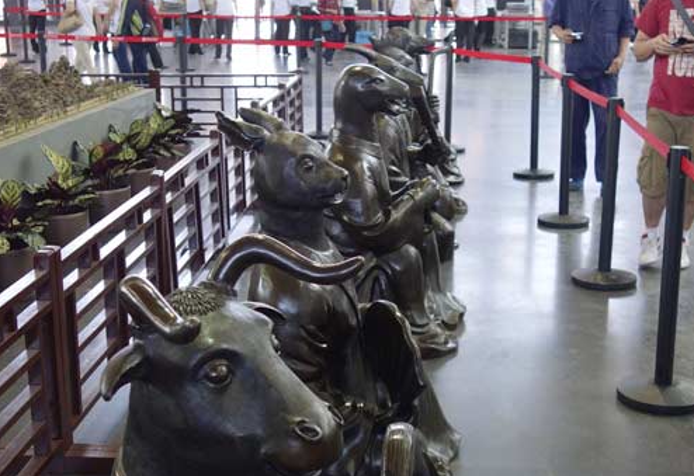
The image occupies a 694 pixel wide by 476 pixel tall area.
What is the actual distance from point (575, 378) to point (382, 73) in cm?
163

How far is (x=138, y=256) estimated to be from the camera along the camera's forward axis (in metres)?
4.85

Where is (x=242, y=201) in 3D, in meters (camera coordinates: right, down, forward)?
(-0.74, -0.26, 7.62)

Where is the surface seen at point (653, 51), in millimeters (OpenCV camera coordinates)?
(1671, -1018, 5648)

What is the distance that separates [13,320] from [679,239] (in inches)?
97.8

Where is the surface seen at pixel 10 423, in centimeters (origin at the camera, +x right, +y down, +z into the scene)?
(-106, 59, 341)

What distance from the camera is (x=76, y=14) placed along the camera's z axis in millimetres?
16104

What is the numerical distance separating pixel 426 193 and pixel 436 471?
4.38ft

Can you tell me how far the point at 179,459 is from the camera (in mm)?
1541

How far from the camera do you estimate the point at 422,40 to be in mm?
8202

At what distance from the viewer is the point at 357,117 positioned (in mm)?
4471

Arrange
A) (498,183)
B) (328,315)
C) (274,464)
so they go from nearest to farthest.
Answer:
(274,464), (328,315), (498,183)

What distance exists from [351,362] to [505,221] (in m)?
4.39

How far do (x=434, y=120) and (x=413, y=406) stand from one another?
3.01m

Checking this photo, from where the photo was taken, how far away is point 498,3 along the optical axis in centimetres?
2398

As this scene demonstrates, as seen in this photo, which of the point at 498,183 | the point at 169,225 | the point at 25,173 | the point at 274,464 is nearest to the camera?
the point at 274,464

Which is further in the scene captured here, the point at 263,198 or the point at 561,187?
the point at 561,187

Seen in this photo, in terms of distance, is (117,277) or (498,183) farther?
(498,183)

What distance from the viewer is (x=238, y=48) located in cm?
2440

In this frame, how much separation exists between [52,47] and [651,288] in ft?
63.4

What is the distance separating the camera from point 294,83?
10273 mm

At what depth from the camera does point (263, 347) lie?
1.59 meters

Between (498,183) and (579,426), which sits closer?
(579,426)
